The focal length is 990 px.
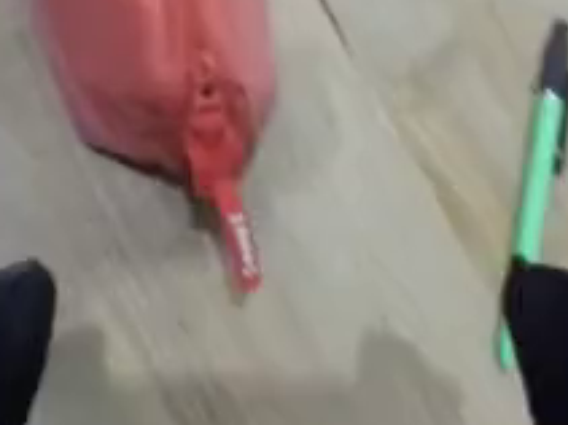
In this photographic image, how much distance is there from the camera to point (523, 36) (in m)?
0.419

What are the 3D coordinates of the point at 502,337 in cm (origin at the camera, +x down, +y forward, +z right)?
(5.1, 39.8, 8.8)

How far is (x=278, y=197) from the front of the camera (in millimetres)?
389

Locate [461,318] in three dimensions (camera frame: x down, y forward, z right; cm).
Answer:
(4.3, 40.0, 7.2)

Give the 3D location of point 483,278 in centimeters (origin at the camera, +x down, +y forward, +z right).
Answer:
(2.7, 40.4, 8.1)

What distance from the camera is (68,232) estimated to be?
37.0 cm

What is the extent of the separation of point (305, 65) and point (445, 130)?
0.210 ft

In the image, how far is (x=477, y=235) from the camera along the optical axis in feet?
1.329

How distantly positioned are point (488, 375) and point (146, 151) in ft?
0.551

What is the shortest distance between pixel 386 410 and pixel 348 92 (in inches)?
5.05

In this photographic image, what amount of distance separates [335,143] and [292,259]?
5.0cm

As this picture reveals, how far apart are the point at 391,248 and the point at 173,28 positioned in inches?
5.56

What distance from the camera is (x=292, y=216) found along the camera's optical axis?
0.389 metres

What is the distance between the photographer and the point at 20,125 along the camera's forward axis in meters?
0.370

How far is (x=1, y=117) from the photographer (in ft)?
1.210

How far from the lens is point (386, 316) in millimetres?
393

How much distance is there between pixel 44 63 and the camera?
374 mm
